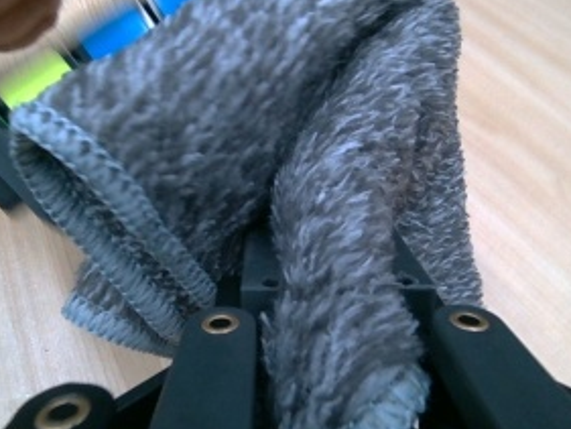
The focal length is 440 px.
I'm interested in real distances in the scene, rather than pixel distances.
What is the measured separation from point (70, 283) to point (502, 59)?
1.016ft

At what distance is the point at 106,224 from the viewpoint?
0.087m

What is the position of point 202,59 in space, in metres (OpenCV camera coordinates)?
(-0.015, -0.028, 0.081)

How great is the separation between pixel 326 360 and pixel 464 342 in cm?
2.0

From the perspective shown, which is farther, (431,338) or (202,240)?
(202,240)

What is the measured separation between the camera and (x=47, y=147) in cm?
7.4

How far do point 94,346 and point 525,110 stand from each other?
0.279 m

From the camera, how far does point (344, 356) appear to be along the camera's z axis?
0.066 metres

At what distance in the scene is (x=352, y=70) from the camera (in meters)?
0.093

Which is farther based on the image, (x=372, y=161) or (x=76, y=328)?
(x=76, y=328)

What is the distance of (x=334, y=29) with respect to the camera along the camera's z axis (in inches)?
3.52

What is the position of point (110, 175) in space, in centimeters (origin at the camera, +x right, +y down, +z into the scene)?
(-3.0, -0.7, 7.5)

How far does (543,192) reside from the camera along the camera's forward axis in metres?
0.241

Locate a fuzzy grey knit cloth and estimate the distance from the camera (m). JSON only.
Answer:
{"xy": [297, 149], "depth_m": 0.091}

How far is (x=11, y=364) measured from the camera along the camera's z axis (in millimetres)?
170

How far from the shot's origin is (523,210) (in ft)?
0.761
